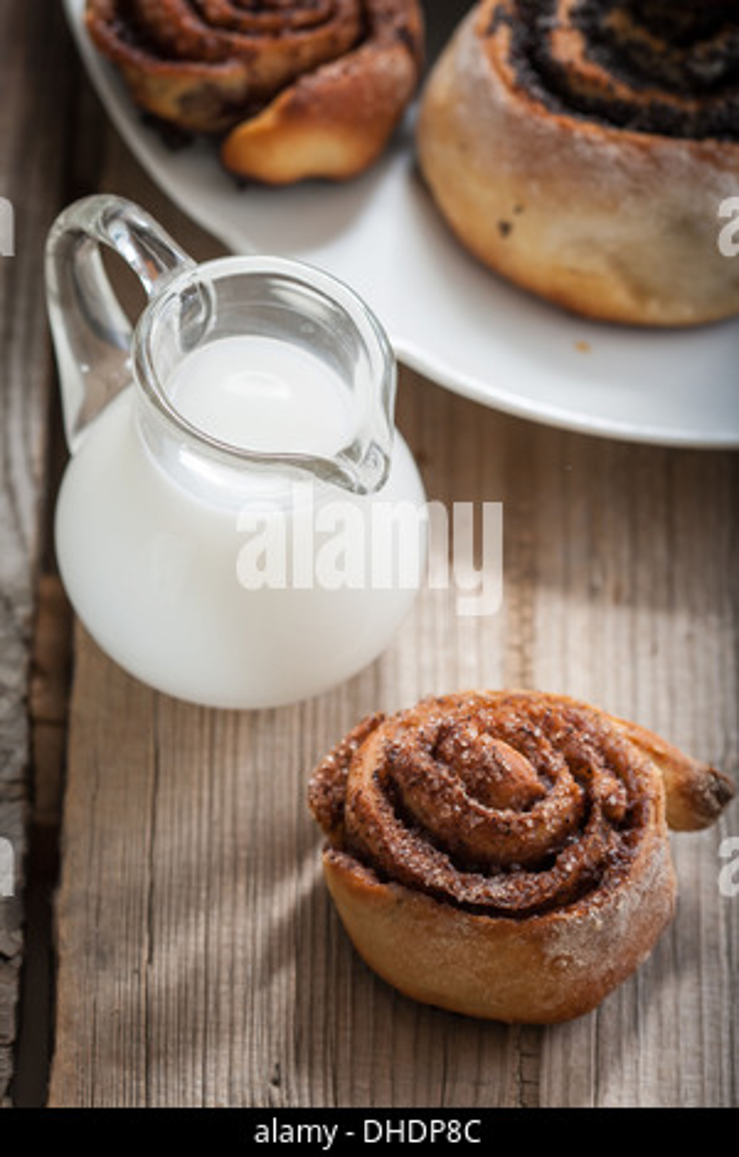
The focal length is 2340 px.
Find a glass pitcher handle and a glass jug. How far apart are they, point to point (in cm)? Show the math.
Glass pitcher handle: at (97, 301), depth ~ 47.0 cm
Glass jug: at (225, 468), depth ~ 42.8 cm
Offset in the image plane ~ 4.6 cm
Depth offset = 47.0 - 42.8 = 4.2 cm
Total distance = sqrt(offset in the image plane**2 + depth offset**2) = sqrt(4.6**2 + 4.2**2) = 6.2 cm
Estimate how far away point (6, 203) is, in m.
0.55
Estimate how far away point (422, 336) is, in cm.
51.2
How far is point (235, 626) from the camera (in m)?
0.45
